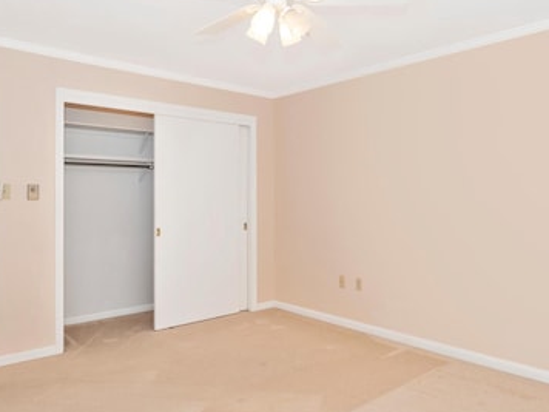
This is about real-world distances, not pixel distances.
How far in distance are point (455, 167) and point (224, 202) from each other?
251 cm

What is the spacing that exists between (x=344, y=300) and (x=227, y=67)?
2.48 metres

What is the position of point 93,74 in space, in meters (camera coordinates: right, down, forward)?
(-1.52, -1.11, 4.38)

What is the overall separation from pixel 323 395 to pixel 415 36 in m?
2.65

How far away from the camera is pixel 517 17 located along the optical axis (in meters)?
3.12

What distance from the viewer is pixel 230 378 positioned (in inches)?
135

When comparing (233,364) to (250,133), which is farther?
(250,133)

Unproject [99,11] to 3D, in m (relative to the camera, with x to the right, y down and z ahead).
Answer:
(-1.10, -1.24, 3.30)

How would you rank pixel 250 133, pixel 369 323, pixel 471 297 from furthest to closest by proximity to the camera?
pixel 250 133
pixel 369 323
pixel 471 297

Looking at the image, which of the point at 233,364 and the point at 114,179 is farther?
the point at 114,179

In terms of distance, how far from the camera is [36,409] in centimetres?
304

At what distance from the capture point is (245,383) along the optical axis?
11.0ft

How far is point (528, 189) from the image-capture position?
3.28 m

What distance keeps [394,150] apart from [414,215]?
619 mm

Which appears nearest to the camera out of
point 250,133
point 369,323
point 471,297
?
point 471,297

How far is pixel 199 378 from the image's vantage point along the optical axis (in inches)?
136

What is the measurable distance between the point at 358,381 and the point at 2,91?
344cm

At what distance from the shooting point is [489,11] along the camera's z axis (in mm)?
3042

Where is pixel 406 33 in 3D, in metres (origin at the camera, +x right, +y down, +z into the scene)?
(0.98, -1.26, 3.48)

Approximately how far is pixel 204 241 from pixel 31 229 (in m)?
1.59

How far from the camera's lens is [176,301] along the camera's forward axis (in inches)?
193

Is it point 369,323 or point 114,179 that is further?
point 114,179

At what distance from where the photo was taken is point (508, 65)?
340 centimetres
